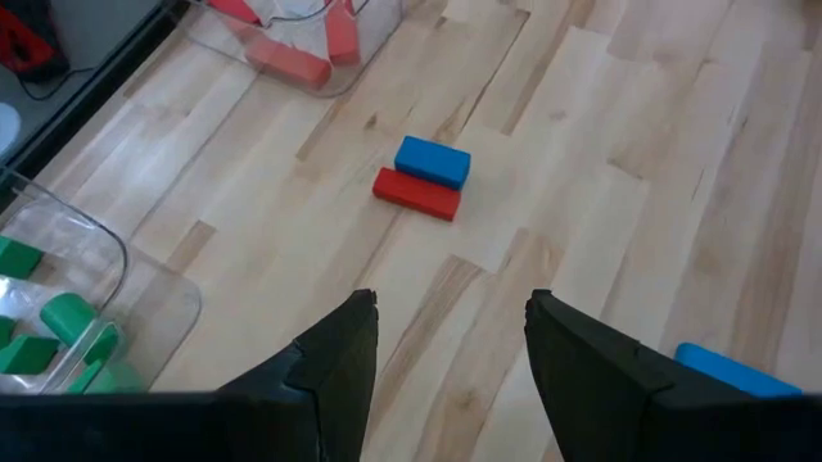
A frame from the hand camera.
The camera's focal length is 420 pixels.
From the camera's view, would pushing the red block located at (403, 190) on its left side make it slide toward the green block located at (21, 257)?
no
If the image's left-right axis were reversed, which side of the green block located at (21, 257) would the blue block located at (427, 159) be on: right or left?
left
